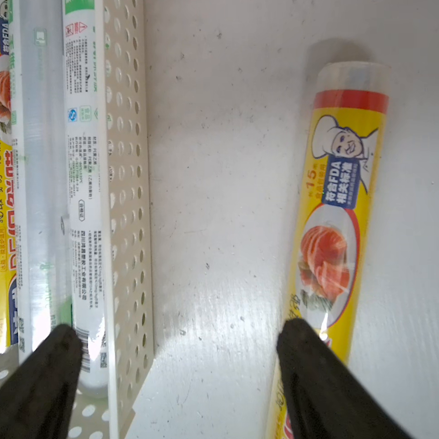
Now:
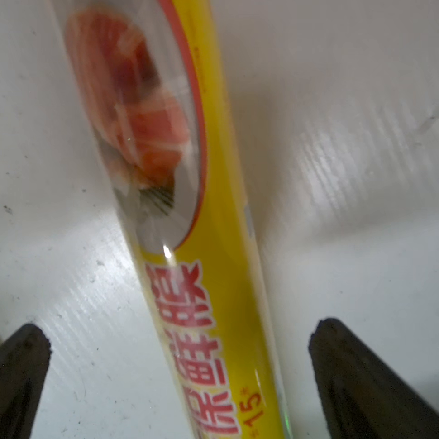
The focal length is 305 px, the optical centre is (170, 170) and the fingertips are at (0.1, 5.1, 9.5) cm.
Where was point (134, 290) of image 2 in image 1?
[254, 344]
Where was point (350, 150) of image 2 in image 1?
[406, 322]
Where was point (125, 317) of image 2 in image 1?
[240, 359]
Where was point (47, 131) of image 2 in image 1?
[251, 239]
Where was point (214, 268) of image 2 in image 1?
[333, 347]
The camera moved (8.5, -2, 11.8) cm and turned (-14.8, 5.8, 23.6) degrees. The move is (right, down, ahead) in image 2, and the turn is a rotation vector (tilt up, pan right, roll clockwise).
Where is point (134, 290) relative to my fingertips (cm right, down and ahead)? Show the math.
Same point in image 1: (254, 344)
Lens distortion: small
With the camera's turn undone = (254, 344) rotated by (14.8, -5.8, -23.6) degrees = (257, 215)
Shift in x = 257 - 134 = 123 px
Pixels from centre = 257 - 170 = 87 px
Depth = (focal length * move right - pixels from centre * move ahead) / shift = (305 * 8.5 - 87 * 11.8) / 123 = (2592.5 - 1026.6) / 123 = 1565.9 / 123 = 12.7 cm
Right of the camera ≈ -1.5 cm
Down from the camera ≈ 4.7 cm
From the fingertips = (right, down, depth) - fingertips = (-1.5, 4.7, 12.7) - (0.1, 5.1, 9.5) = (-1.6, -0.4, 3.2) cm
If I closed now, would that point be between the fingertips? no
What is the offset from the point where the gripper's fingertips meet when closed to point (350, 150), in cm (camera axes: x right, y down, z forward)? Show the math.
Same point in image 1: (406, 322)
Lens distortion: small, but non-square pixels can throw off triangulation
Estimated depth ≈ 10.6 cm
Right of the camera = (x - centre x) * depth / focal length = (350 - 170) * 10.6 / 305 = 6.3 cm
Down from the camera = (y - centre y) * depth / focal length = (150 - 170) * 10.6 / 305 = -0.7 cm
From the fingertips = (right, down, depth) - fingertips = (6.3, -0.7, 10.6) - (0.1, 5.1, 9.5) = (6.2, -5.8, 1.1) cm
If I closed now, would that point be between the fingertips? no
